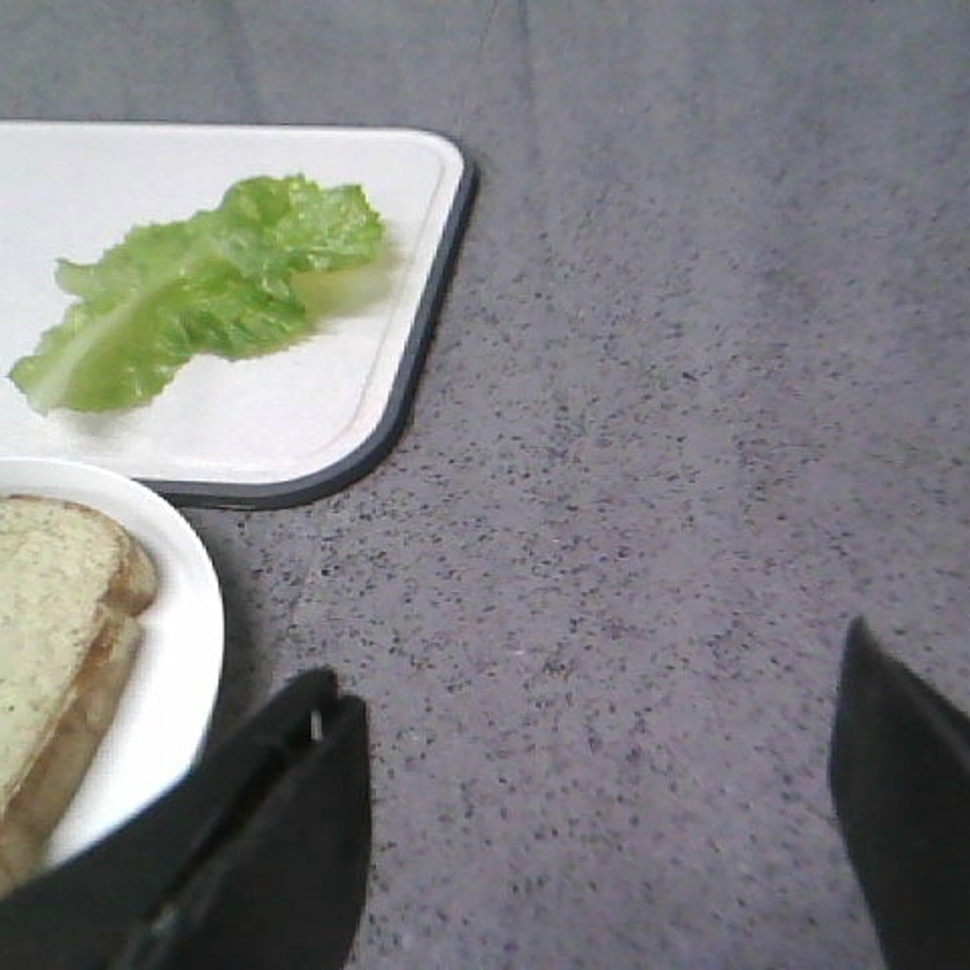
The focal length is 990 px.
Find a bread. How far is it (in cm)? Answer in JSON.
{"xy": [43, 585], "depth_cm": 28.0}
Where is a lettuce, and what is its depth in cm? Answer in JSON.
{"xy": [201, 283], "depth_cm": 39.8}
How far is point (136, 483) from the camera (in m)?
0.325
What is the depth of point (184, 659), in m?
0.292
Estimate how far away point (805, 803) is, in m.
0.268
